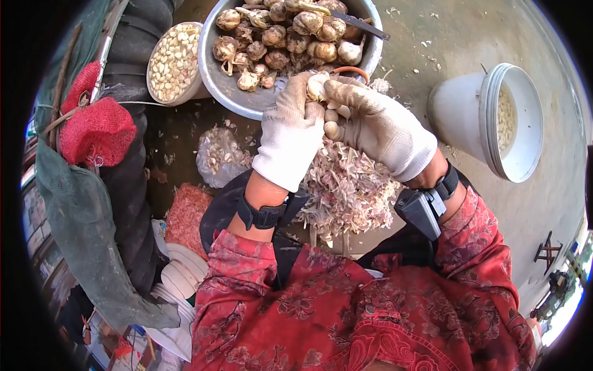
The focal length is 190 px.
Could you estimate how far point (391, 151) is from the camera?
0.617 feet

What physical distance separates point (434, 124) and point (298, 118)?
633mm

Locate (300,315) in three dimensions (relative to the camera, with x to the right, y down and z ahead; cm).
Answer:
(-1.4, 15.8, 19.8)

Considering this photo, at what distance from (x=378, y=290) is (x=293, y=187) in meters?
0.180

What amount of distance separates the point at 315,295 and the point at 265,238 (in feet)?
0.347

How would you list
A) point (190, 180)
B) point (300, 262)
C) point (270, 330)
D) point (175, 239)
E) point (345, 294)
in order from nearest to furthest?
point (270, 330)
point (345, 294)
point (300, 262)
point (175, 239)
point (190, 180)

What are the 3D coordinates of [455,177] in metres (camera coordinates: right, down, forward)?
(0.169, -0.013, 0.176)

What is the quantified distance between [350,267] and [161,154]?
3.145ft

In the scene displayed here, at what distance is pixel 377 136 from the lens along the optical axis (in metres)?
0.190

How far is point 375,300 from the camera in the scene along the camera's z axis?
200 mm

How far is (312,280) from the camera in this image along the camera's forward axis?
0.895 ft

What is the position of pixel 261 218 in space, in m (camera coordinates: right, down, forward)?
(-0.061, 0.037, 0.227)

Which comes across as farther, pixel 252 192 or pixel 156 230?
pixel 156 230

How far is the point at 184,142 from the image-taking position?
2.259 feet

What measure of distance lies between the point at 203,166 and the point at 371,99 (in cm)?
70.8

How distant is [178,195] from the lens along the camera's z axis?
67.2 centimetres

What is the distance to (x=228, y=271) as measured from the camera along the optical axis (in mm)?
227

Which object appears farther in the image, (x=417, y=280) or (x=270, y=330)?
(x=417, y=280)

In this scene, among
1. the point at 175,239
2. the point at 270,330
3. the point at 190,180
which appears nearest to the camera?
the point at 270,330

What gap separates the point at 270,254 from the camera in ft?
0.860

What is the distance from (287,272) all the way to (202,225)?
183mm

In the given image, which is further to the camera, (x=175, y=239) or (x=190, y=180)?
(x=190, y=180)

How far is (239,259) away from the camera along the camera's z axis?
23.5cm
